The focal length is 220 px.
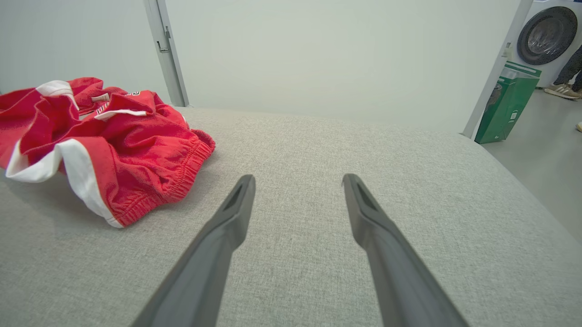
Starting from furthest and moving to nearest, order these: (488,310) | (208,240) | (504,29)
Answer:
1. (504,29)
2. (488,310)
3. (208,240)

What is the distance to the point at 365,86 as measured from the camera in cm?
64.7

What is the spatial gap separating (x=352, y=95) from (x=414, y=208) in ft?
1.664

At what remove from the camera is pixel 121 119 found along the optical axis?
0.676 feet

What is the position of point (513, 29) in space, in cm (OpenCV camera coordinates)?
(54.0, -32.2, 51.3)

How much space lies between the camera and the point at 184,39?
2.229ft

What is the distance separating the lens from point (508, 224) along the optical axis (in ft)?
0.725

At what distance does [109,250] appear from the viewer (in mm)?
184

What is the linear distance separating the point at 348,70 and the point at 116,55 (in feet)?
2.517

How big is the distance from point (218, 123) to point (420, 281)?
0.372 metres

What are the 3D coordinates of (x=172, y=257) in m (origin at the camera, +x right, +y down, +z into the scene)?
(-0.096, 0.078, 0.181)

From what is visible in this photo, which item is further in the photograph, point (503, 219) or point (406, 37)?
point (406, 37)

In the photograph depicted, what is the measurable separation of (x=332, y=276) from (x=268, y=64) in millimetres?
635

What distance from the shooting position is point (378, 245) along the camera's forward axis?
71 mm

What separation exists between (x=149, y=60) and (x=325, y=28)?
22.65 inches

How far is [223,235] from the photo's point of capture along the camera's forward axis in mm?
74

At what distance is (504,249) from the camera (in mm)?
195

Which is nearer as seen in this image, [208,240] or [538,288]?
[208,240]

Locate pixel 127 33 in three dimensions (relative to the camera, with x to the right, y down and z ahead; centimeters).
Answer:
(-51.6, -40.9, 69.3)

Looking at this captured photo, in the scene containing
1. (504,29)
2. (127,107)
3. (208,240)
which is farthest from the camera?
(504,29)

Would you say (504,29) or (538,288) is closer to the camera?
(538,288)

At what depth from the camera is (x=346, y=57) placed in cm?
61.6

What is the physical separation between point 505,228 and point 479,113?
567 mm
